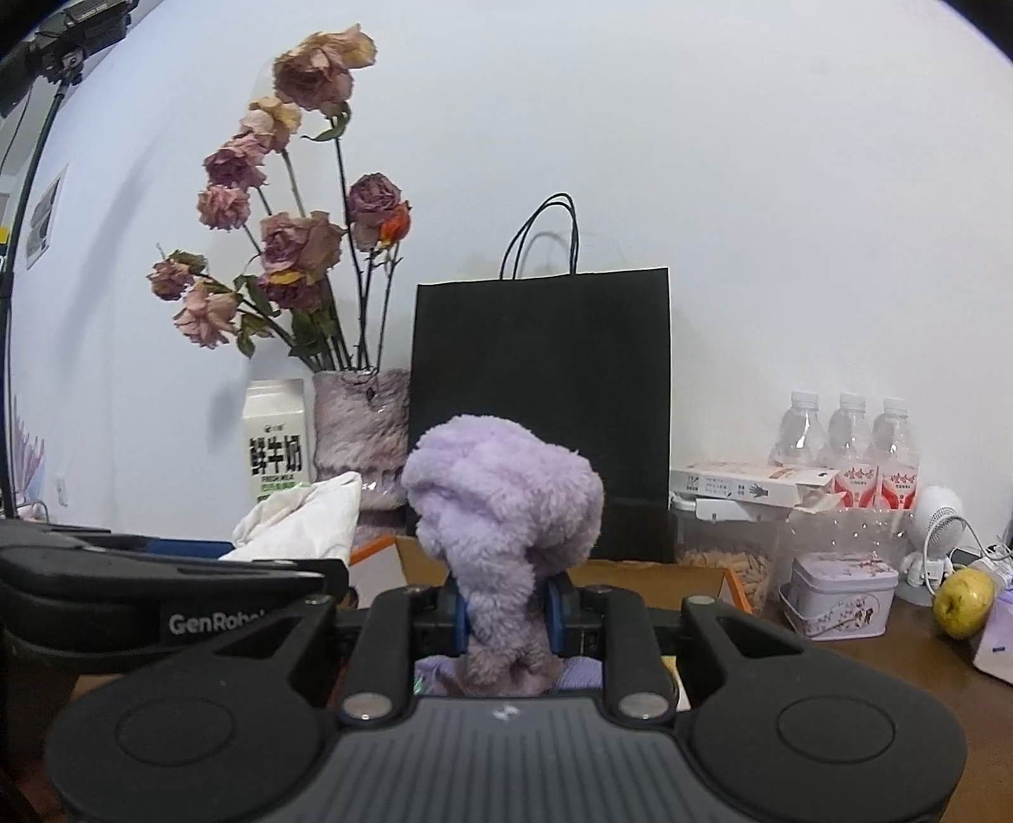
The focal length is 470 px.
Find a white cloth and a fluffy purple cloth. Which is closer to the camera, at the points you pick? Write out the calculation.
White cloth: at (304, 521), depth ≈ 19.3 cm
Fluffy purple cloth: at (508, 507), depth ≈ 10.0 cm
Compare the depths: 10.0 < 19.3
Answer: fluffy purple cloth
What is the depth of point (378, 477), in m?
0.466
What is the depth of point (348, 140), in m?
0.554
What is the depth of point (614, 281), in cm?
37.8
